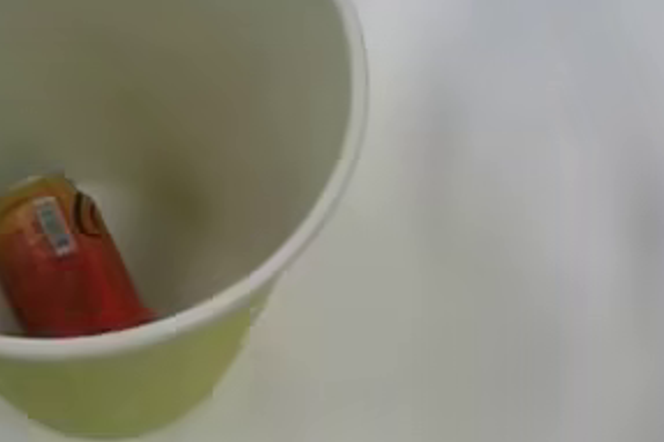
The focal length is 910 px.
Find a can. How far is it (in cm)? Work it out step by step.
Position in the image: (52, 253)
Opposite edges: (6, 291), (112, 238)
Size in the image = √((112 − 6)² + (291 − 238)²) = 119 px
Physical size ≈ 6.2 cm
Distance = focal length × physical size ÷ size in the image = 910 × 6.2 ÷ 119 = 47.4 cm
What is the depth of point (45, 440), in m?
0.50
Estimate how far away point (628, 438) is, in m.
0.52
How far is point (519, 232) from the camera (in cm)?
56.2
